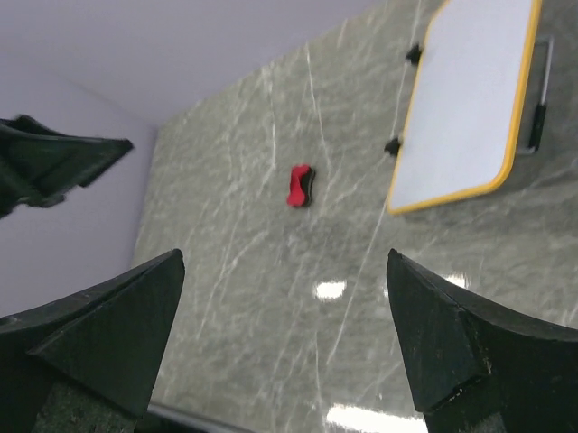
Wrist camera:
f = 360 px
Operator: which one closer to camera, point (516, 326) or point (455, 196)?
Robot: point (516, 326)
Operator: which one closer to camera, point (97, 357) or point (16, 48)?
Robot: point (97, 357)
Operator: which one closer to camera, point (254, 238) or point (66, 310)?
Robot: point (66, 310)
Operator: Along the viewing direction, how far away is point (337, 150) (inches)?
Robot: 22.9
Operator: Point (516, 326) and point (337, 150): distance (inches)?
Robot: 20.8
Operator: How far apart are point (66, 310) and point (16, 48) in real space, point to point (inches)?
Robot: 39.3
